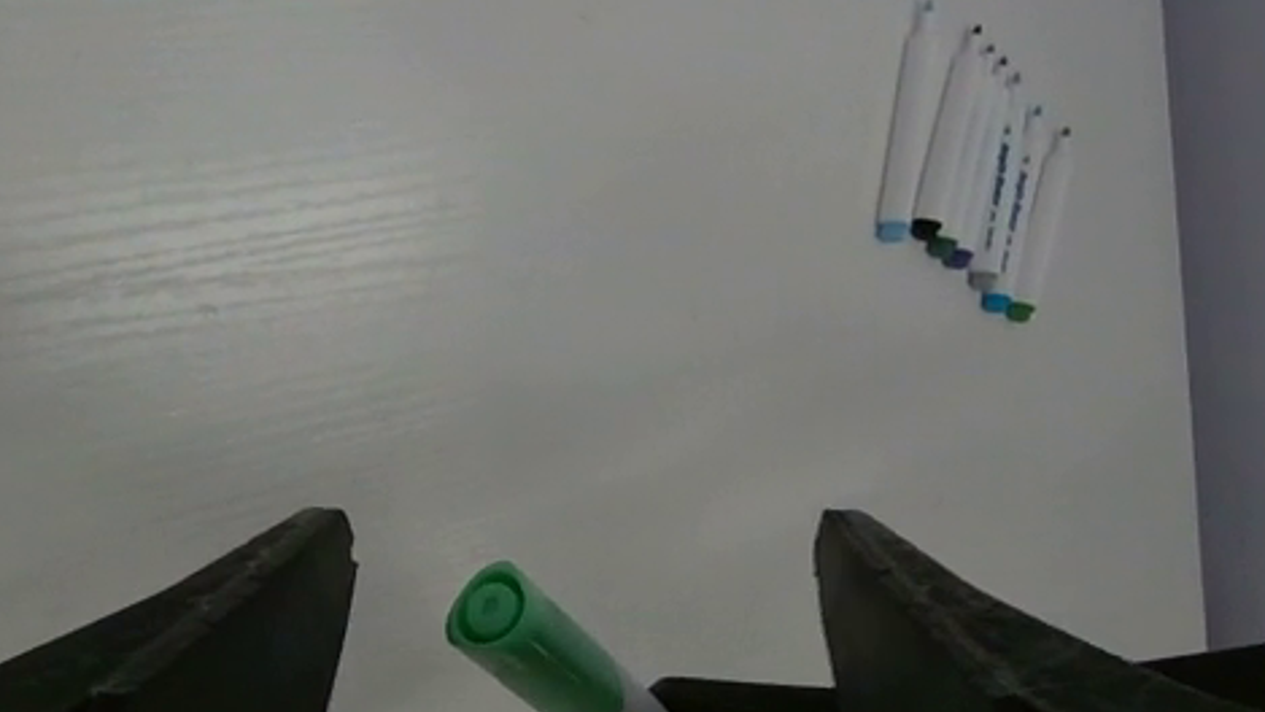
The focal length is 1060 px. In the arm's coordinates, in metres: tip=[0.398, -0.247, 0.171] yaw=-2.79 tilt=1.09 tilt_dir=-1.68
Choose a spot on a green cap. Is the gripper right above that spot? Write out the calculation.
Green cap: at (511, 627)
Where the gripper would land: (206, 491)
Offset right in the image ≈ -0.015 m (measured parallel to the ground, though from here the point appears right of the landing spot)
Offset up in the image ≈ -0.012 m
Image right, in the arm's axes = (cos(yaw), sin(yaw)) = (cos(-2.79), sin(-2.79)) = (-0.939, -0.344)
Image up, in the arm's axes = (-sin(yaw), cos(yaw)) = (0.344, -0.939)
Move = offset right × image right + offset up × image up = -0.015 × (-0.939, -0.344) + (-0.012) × (0.344, -0.939) = (0.010, 0.016) m
Target = tip + move = (0.398, -0.247) + (0.010, 0.016) = (0.408, -0.231) m
Length of the move = √(0.010² + 0.016²) = 0.019 m
Lined up (within 0.02 m)? 0.019 < 0.02, so yes
